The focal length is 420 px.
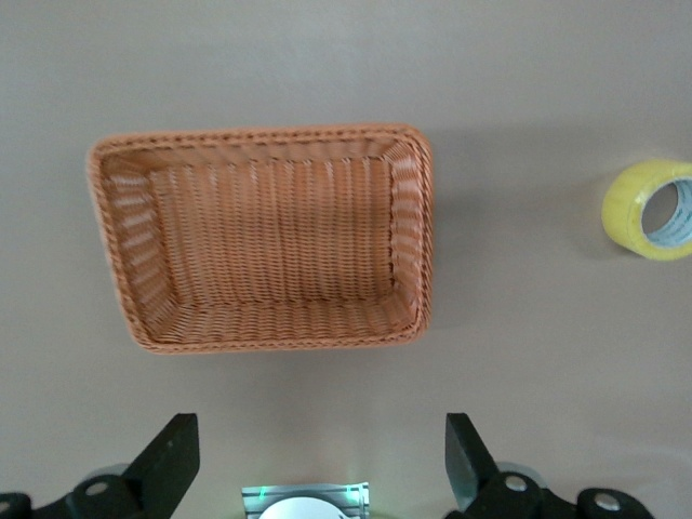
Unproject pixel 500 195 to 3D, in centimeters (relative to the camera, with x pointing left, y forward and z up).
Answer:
(-17.6, 48.8, 8.1)

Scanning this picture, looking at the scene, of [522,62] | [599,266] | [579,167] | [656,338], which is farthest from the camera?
[656,338]

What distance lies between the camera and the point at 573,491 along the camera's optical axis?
641 millimetres

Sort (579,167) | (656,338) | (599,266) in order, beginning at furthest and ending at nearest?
(656,338) > (599,266) > (579,167)

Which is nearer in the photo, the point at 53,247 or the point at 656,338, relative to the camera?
the point at 53,247

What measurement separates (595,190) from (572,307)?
0.15 metres

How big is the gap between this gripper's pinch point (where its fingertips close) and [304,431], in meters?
0.47

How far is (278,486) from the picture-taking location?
0.62 m

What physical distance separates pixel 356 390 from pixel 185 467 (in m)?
0.45

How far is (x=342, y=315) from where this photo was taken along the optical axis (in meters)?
0.50

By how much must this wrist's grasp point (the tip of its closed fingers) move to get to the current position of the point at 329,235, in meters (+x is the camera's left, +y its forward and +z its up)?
(0.013, 0.333, 0.097)

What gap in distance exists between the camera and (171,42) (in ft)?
1.41

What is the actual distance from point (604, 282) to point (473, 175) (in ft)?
0.74

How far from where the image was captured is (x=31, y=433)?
0.58m

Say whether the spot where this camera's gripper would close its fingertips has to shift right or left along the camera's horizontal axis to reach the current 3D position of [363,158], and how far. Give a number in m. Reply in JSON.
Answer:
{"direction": "right", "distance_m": 0.027}

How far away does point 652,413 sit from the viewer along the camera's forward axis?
595 mm

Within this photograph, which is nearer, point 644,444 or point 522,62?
point 522,62

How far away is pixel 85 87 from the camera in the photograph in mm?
441

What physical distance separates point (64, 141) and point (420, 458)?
2.017 feet

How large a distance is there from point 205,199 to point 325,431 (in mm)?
358

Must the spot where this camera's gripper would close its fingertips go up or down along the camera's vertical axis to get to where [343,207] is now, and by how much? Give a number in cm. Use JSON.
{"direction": "up", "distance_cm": 12.9}

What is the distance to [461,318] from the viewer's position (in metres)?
0.54

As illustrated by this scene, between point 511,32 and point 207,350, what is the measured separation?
0.48m

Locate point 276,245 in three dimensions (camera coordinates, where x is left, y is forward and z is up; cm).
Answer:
(8.7, 50.1, 2.2)

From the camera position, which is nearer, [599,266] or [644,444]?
[599,266]

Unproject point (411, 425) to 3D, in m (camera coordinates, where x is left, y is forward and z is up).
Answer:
(-0.088, 0.593, -0.229)

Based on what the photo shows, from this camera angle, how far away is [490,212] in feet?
1.62
